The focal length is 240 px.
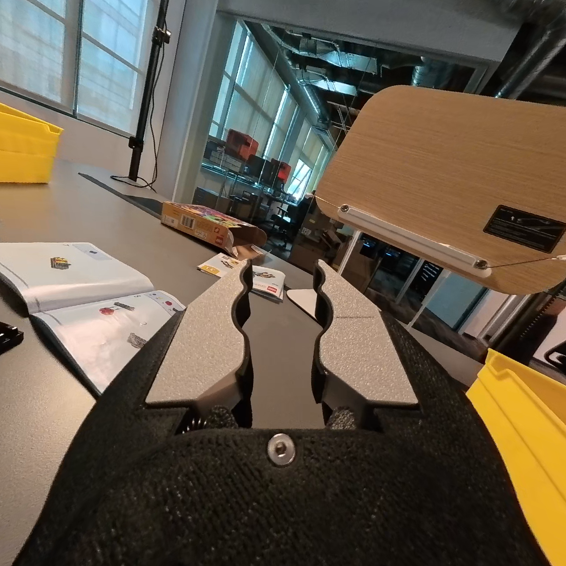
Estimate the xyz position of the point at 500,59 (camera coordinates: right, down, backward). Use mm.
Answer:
(1740, -1789, -1909)

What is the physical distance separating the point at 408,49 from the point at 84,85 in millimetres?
3089

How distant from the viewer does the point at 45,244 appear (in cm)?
27.5

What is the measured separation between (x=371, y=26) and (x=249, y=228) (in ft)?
9.581

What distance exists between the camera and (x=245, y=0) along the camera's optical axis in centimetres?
258.5

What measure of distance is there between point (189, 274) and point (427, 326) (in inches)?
142.37

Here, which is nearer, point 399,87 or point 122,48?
point 399,87

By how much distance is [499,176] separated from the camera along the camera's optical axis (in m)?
0.311

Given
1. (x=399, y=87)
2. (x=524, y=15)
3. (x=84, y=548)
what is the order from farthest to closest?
1. (x=524, y=15)
2. (x=399, y=87)
3. (x=84, y=548)

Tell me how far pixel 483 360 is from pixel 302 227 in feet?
9.663

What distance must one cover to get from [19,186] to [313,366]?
0.571 meters

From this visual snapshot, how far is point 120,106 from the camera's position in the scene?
2.702m

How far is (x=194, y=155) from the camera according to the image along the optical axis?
336.0 centimetres

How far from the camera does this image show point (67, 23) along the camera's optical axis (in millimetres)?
2086

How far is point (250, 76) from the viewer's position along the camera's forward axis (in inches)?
160.67

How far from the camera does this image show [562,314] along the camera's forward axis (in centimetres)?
216.6

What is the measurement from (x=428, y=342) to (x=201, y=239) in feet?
1.624

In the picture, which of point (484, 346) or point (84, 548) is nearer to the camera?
point (84, 548)

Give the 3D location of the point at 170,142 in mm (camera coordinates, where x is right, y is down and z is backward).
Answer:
(-1462, -1826, -3114)

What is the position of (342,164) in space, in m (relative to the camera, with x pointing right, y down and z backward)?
(0.100, -0.200, -0.404)

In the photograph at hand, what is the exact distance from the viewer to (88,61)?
2.305 m

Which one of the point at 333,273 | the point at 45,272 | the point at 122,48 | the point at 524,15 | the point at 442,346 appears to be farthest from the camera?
the point at 122,48

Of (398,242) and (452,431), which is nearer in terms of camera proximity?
(452,431)
